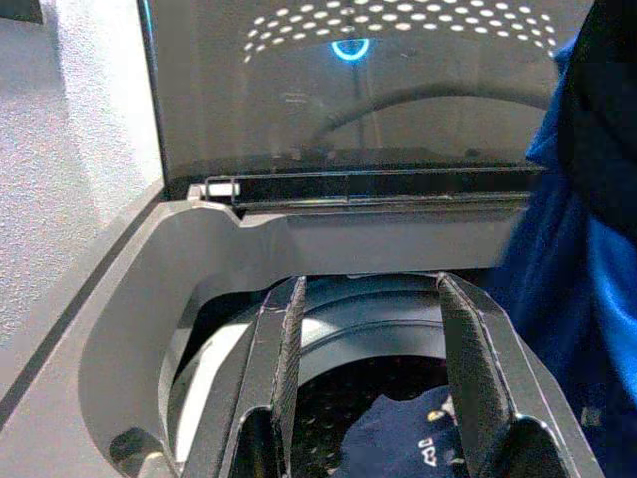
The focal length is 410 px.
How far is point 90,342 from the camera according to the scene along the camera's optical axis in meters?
0.199

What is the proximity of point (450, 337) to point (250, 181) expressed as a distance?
0.955ft

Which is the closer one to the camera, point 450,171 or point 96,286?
point 96,286

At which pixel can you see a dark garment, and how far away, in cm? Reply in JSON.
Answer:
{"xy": [417, 449], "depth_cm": 32.1}

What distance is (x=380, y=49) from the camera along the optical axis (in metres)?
0.347

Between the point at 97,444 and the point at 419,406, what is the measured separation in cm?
29.5

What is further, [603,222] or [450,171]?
[450,171]

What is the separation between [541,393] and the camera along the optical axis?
0.224 feet

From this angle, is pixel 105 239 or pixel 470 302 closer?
pixel 470 302

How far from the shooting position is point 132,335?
0.779ft

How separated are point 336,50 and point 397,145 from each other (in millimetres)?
101

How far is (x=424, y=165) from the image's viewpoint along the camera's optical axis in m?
0.379

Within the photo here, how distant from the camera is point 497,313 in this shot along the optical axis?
84 millimetres

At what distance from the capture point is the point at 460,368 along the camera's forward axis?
9.0 centimetres

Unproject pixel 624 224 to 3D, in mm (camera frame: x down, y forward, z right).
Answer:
(-6, 156, 119)

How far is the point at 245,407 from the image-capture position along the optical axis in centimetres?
6.7

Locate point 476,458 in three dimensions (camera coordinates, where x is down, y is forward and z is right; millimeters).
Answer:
(44, 80, 31)

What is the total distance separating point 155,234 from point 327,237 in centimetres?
15.2
